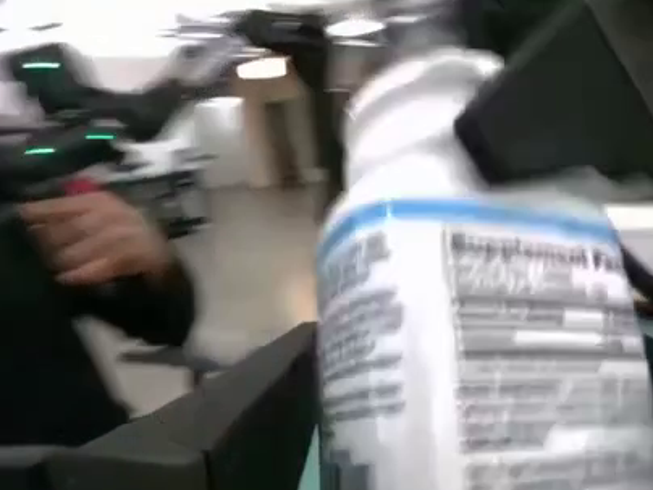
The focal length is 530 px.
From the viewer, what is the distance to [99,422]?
1.947 feet

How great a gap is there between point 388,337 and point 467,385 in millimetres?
13

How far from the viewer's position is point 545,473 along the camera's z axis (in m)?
0.065

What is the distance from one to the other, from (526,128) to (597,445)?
4.8cm

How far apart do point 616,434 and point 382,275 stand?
40mm

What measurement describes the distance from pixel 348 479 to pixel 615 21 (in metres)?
0.086

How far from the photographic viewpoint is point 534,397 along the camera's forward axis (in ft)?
0.223

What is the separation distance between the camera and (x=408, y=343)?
0.072 meters

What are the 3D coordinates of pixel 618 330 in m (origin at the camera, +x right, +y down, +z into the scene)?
(0.045, 0.013, 0.075)

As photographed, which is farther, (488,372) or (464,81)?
(464,81)

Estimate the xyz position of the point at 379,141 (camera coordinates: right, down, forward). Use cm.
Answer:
(1.0, -1.8, 9.3)

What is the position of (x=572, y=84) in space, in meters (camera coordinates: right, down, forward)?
(0.041, -0.027, 0.082)

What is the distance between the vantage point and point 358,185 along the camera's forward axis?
0.290 feet

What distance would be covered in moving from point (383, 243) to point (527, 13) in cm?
10.9

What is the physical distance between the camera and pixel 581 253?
78mm

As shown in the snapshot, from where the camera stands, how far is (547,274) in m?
0.075

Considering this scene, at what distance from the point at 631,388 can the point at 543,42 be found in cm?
5.7

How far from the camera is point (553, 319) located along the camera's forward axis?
0.072 metres

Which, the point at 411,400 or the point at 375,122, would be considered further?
the point at 375,122

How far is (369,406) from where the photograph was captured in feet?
0.239

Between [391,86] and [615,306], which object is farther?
[391,86]
